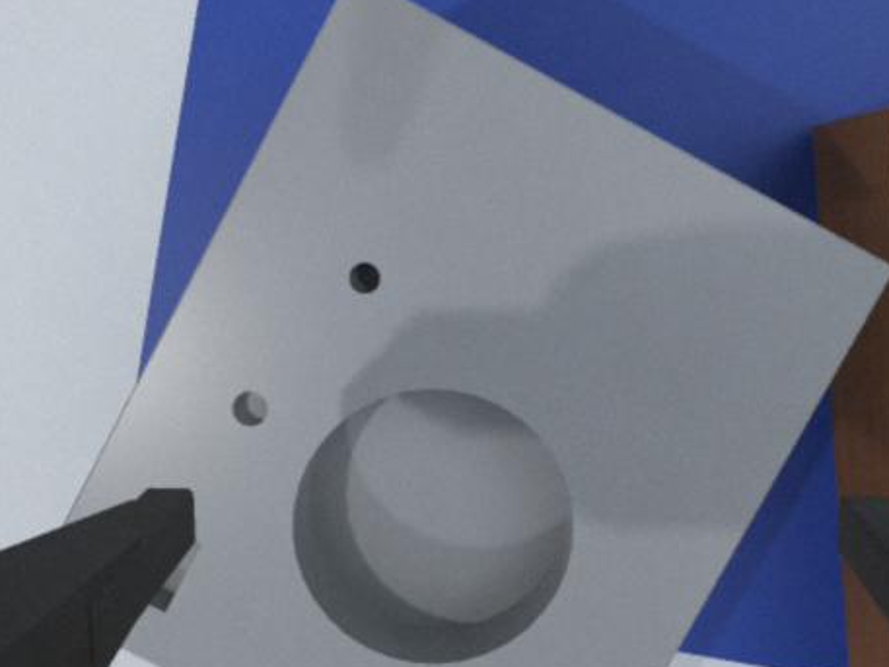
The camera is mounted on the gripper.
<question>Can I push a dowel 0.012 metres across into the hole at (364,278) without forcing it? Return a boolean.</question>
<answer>False</answer>
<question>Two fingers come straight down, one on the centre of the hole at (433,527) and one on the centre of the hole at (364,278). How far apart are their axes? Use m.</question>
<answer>0.044 metres.</answer>
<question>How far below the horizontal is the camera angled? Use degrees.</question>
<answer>82°.</answer>
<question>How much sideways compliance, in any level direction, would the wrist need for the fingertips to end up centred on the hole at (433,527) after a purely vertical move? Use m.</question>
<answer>0.020 metres.</answer>
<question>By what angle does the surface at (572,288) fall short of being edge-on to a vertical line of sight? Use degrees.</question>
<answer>90°.</answer>
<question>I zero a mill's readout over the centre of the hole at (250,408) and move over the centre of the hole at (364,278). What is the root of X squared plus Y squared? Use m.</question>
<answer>0.030 metres.</answer>
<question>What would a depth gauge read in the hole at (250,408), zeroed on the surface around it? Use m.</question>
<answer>0.004 metres.</answer>
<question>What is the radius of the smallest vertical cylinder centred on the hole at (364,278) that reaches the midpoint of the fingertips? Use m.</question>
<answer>0.037 metres.</answer>
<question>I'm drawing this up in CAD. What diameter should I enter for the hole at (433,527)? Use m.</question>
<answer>0.048 metres.</answer>
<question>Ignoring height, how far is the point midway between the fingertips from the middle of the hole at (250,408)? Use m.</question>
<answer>0.045 metres.</answer>
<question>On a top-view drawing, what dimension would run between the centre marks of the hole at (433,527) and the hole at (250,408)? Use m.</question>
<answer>0.037 metres.</answer>
